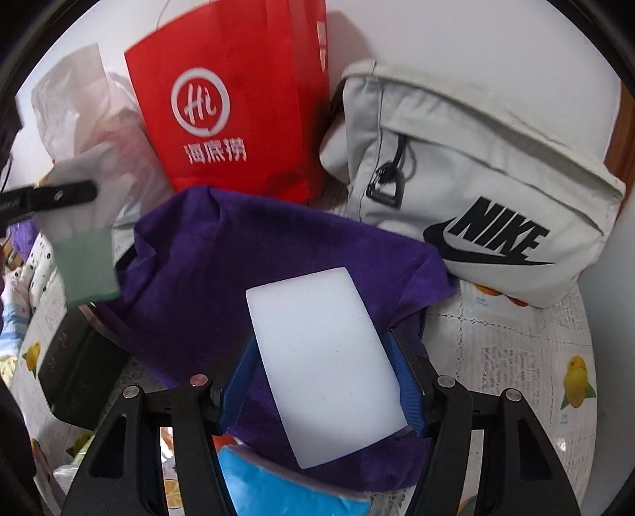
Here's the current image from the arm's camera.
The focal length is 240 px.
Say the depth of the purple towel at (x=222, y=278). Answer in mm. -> 237 millimetres
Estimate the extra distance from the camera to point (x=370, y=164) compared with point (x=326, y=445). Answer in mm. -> 127 millimetres
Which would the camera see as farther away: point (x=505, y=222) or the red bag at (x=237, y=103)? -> The red bag at (x=237, y=103)
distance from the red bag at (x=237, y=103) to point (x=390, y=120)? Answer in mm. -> 149 millimetres
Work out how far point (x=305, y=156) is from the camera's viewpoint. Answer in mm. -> 238 millimetres
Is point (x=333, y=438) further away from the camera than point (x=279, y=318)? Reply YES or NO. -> NO
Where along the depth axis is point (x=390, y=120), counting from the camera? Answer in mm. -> 167 millimetres
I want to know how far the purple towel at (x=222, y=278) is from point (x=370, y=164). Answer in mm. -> 181 millimetres
